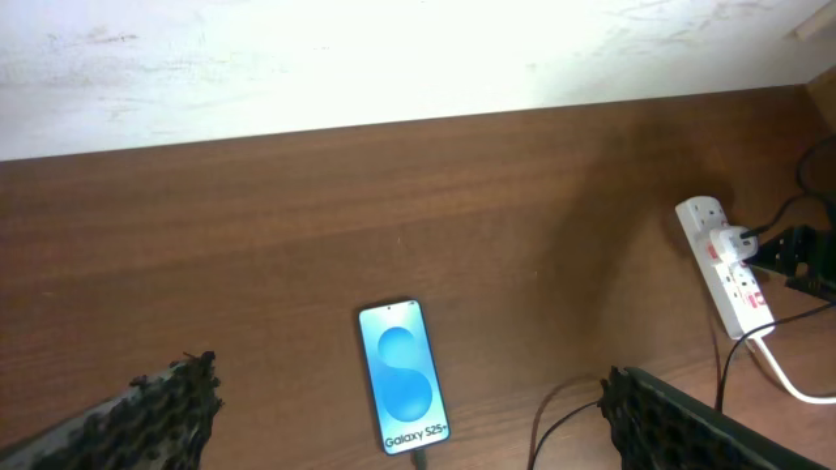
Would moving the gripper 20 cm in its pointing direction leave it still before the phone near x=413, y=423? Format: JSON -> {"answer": true}
